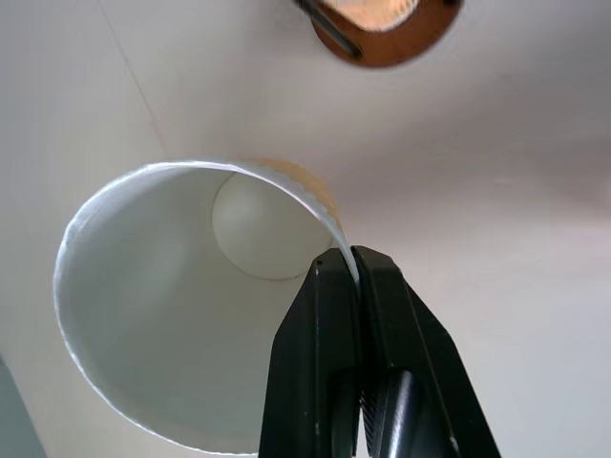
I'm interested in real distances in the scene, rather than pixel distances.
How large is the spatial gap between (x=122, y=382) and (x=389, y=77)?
238 mm

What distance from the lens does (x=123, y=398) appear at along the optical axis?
0.090 m

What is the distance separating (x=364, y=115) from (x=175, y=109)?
0.169 meters

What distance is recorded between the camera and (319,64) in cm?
26.9

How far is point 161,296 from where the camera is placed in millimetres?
127

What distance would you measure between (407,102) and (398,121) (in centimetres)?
1.3

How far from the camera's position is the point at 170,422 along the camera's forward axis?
0.091 m

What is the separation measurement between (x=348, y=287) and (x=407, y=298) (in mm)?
11

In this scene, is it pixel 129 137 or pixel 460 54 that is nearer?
pixel 460 54

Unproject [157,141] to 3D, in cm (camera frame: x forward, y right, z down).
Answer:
(34.1, -13.5, -8.1)

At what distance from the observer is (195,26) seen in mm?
301

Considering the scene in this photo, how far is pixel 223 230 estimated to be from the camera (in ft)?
0.544

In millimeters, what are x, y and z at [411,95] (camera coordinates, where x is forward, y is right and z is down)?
(251, 71, -91)

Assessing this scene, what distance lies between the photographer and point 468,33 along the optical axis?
23.2 centimetres

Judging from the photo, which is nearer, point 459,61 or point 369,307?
point 369,307

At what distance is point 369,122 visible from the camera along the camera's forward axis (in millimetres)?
264

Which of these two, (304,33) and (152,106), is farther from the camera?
(152,106)
